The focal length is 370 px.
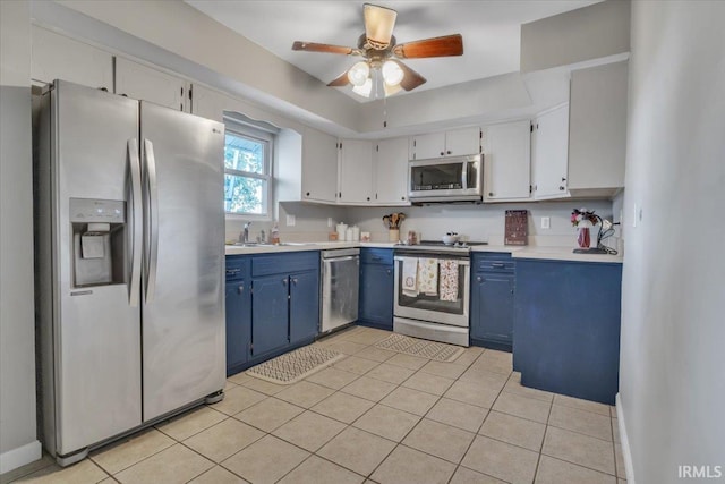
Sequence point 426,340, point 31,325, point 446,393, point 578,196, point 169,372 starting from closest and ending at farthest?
point 31,325 < point 169,372 < point 446,393 < point 578,196 < point 426,340

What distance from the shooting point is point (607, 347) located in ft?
7.54

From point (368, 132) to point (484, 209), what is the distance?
5.06 ft

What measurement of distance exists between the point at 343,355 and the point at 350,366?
0.26m

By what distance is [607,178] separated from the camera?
2.46 meters

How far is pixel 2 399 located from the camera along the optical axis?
5.38 feet

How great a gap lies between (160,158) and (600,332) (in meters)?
2.81

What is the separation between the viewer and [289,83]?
126 inches

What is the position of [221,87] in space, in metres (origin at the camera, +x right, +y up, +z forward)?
(-1.11, 1.21, 2.88)

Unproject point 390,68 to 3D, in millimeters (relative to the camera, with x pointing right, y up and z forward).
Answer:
(194, 1209, 2551)

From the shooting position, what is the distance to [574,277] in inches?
94.3

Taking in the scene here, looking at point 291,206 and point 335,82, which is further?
point 291,206

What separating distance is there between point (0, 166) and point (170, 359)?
1203 millimetres

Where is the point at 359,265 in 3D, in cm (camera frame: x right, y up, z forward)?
(-3, -26, 405)

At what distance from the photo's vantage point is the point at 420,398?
2.38 m

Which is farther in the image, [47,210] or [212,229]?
[212,229]

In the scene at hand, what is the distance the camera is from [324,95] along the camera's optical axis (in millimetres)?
3627

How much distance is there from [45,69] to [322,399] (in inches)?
96.3

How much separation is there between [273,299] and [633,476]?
244cm

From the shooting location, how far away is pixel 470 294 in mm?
3430

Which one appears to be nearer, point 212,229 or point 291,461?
point 291,461

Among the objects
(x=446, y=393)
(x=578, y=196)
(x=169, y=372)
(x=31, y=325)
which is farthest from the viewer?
(x=578, y=196)

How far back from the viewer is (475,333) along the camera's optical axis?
3424mm
